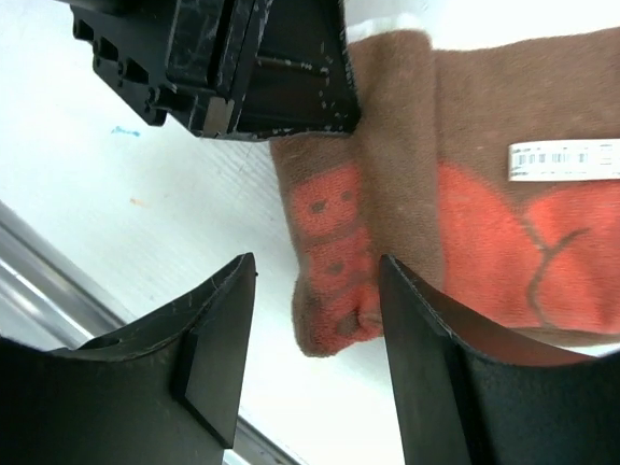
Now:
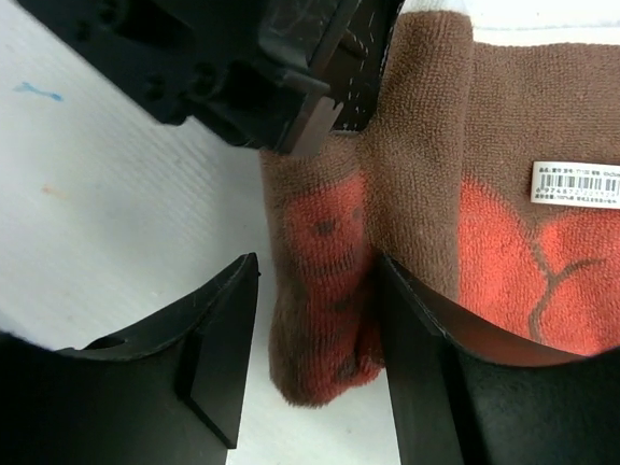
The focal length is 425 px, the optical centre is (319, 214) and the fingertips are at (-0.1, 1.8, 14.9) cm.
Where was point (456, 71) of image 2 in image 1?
[416, 75]
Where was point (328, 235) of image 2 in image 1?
[320, 213]
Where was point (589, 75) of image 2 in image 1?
[553, 64]
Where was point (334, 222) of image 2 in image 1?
[324, 202]
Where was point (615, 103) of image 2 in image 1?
[582, 85]
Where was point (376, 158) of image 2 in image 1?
[363, 152]
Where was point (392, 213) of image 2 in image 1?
[377, 195]
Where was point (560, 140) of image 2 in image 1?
[532, 123]
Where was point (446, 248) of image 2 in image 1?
[422, 220]
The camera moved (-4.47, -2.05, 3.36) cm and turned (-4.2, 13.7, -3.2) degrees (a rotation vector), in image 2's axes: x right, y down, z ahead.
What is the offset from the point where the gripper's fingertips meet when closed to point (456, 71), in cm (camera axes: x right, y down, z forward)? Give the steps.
Match in image 1: (416, 75)
Lens distortion: small
Corrected for the turn = (416, 75) rotated by (4.2, -13.7, 3.2) degrees = (322, 47)
Shift in x = 322 - 456 = -134 px
Pixels from centre = 322 - 319 = 3 px
Depth = (focal length * move right - pixels from centre * move ahead) / shift = (425 * (-4.47) - 3 * 3.36) / (-134) = (-1899.75 - 10.08) / (-134) = -1909.83 / (-134) = 14.3 cm
Right of the camera = (x - centre x) * depth / focal length = (456 - 319) * 14.3 / 425 = 4.6 cm
Down from the camera = (y - centre y) * depth / focal length = (71 - 214) * 14.3 / 425 = -4.8 cm
From the fingertips = (right, down, depth) - fingertips = (4.6, -4.8, 14.3) - (-0.1, 1.8, 14.9) = (4.7, -6.6, -0.6) cm
Between the fingers? no
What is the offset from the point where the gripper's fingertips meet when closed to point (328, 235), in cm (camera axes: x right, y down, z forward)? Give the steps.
Match in image 1: (320, 213)
Lens distortion: small
Corrected for the turn = (320, 213) rotated by (4.2, -13.7, 3.2) degrees = (217, 178)
Shift in x = 217 - 328 = -111 px
Pixels from centre = 217 - 319 = -102 px
Depth = (focal length * move right - pixels from centre * move ahead) / shift = (425 * (-4.47) - (-102) * 3.36) / (-111) = (-1899.75 - (-342.72)) / (-111) = -1557.03 / (-111) = 14.0 cm
Right of the camera = (x - centre x) * depth / focal length = (328 - 319) * 14.0 / 425 = 0.3 cm
Down from the camera = (y - centre y) * depth / focal length = (235 - 214) * 14.0 / 425 = 0.7 cm
From the fingertips = (right, down, depth) - fingertips = (0.3, 0.7, 14.0) - (-0.1, 1.8, 14.9) = (0.4, -1.1, -0.9) cm
Between the fingers? maybe
